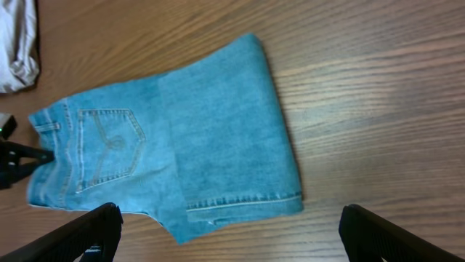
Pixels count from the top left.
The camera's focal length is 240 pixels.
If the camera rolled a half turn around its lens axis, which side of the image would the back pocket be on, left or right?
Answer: right
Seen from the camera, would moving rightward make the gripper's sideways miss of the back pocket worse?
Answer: yes
